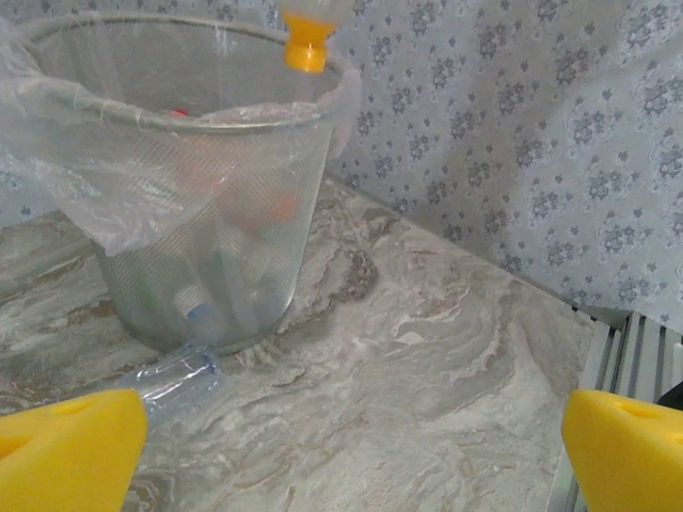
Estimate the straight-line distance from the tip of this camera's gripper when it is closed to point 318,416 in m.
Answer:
0.36

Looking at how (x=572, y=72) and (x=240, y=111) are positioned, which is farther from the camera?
(x=572, y=72)

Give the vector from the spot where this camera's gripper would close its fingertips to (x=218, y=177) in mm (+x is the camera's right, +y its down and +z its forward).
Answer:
(-92, -91, 202)

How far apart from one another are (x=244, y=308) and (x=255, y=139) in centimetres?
20.0

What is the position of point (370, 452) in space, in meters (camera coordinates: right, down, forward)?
(0.024, 0.191, 0.406)

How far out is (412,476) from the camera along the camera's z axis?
39.6cm

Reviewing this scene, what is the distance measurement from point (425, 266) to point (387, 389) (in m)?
0.24

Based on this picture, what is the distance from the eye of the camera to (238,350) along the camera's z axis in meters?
0.47

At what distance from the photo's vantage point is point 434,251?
67.9 cm

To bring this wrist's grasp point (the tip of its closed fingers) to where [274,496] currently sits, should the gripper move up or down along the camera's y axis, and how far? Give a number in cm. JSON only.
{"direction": "down", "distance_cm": 17.4}

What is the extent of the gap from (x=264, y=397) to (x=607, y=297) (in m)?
0.56

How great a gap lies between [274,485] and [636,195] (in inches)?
23.33

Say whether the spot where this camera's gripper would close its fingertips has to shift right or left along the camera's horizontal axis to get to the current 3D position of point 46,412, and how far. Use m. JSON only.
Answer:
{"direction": "left", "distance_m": 0.059}

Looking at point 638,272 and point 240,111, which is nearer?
point 240,111

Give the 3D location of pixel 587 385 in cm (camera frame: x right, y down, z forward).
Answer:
(30.3, 16.2, 52.2)

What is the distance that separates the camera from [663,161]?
54.9cm

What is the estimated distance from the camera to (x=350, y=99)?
355 millimetres

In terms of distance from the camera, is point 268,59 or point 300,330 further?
point 300,330

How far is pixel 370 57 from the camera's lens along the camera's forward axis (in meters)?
0.72

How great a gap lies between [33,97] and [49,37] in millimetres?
139

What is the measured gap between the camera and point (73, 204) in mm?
283

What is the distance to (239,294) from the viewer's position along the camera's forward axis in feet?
1.34

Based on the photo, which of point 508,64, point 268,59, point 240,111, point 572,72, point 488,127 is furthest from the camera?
point 488,127

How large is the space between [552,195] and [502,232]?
0.344 ft

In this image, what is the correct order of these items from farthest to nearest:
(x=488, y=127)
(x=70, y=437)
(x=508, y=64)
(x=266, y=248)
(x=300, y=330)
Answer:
(x=488, y=127), (x=508, y=64), (x=300, y=330), (x=266, y=248), (x=70, y=437)

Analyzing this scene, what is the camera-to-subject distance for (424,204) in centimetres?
79.1

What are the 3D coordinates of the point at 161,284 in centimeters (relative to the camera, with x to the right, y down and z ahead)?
(-16.4, 2.4, 36.9)
